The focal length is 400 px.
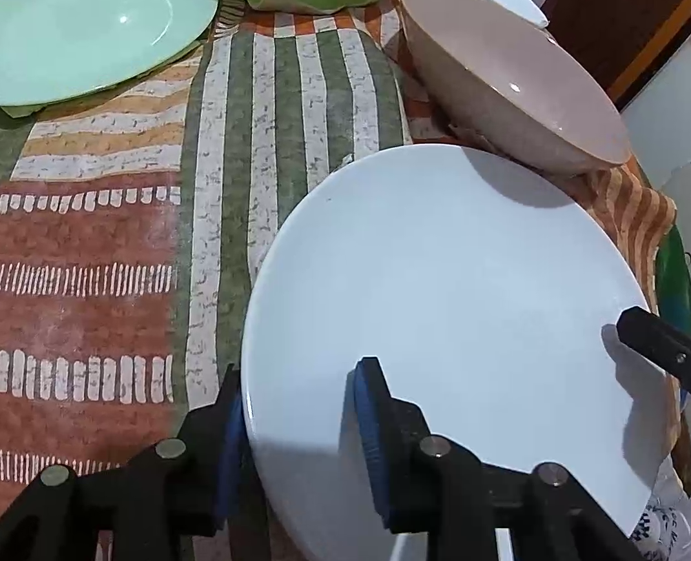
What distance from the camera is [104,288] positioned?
0.412 feet

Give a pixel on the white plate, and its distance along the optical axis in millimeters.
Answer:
[447,307], 148 millimeters

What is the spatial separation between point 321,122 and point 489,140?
8.0cm

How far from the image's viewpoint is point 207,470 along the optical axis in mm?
71

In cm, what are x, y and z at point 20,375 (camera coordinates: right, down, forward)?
(-11.6, 3.6, 10.4)

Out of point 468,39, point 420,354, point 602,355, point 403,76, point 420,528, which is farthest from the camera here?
point 468,39

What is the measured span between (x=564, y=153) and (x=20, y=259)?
0.232 meters

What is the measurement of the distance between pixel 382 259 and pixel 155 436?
10.0 cm

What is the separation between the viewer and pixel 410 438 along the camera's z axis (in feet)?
0.272

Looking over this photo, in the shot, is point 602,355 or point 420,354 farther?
point 602,355

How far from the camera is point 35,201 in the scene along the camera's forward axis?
12.5cm

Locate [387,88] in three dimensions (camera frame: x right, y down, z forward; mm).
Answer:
(22, -93, 176)

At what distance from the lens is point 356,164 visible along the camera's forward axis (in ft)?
0.469

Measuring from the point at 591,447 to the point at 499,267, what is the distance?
0.091m

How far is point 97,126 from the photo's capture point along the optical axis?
14.5 centimetres

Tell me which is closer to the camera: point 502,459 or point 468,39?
point 502,459

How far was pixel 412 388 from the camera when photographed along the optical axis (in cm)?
12.9

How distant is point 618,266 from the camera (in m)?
0.172
